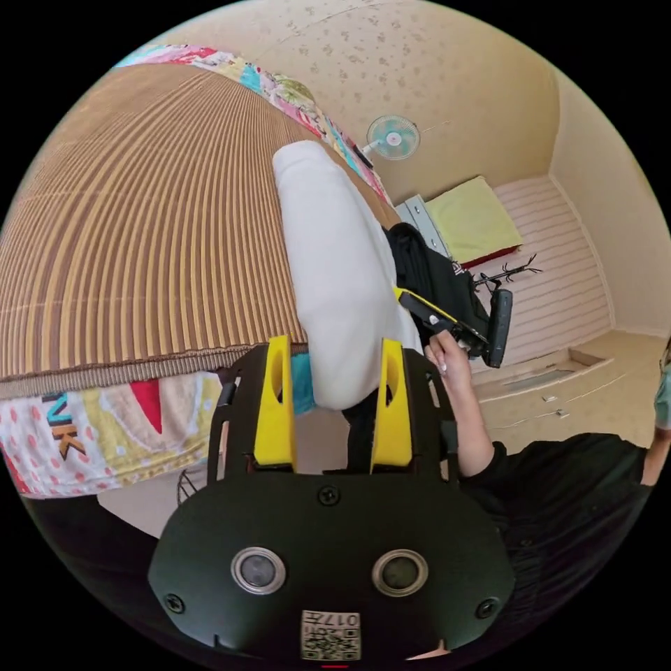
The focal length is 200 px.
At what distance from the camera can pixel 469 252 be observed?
1.909m

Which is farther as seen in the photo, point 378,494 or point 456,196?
point 456,196

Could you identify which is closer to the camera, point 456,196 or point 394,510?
point 394,510

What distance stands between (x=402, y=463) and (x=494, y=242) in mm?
2753

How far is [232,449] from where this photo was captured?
0.061 m

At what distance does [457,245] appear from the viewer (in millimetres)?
1957

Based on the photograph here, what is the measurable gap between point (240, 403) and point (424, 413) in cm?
8.0

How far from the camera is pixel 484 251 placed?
5.982ft

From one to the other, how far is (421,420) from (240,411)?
0.250 ft

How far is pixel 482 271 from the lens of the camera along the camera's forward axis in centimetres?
205.2

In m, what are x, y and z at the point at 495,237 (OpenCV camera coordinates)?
(1.847, -1.255, 1.709)

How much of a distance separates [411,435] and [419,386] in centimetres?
2.6

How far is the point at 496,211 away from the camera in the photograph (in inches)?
63.44

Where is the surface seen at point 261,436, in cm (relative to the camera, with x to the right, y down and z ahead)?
(-3.0, 3.6, 6.7)

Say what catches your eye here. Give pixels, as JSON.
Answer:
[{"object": "shirt", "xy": [335, 265]}, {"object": "colourful quilt", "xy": [105, 426]}]

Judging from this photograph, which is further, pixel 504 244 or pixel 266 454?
pixel 504 244

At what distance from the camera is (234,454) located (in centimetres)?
6.0

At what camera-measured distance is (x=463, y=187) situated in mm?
1750
